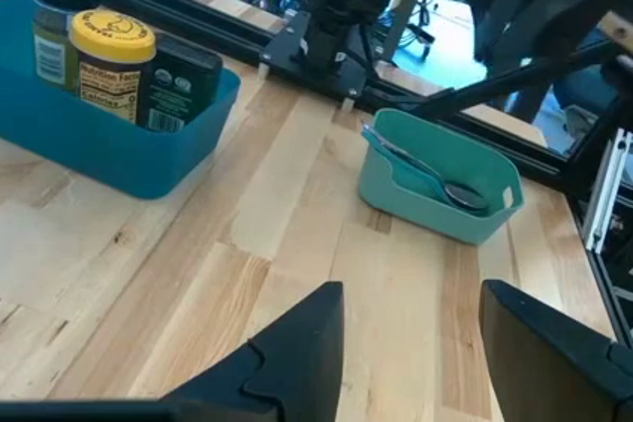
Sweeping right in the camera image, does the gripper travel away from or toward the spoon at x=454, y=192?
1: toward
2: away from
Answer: 1
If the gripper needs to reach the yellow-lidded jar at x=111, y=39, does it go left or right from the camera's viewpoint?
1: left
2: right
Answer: 1
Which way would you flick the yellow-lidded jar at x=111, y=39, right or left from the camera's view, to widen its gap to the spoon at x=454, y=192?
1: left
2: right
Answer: 1
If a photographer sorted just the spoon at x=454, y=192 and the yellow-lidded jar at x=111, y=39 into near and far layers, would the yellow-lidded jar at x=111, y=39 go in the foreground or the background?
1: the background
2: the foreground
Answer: 2
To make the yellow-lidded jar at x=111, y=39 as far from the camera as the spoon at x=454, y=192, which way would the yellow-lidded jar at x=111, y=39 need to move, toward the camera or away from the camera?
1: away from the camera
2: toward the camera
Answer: 1
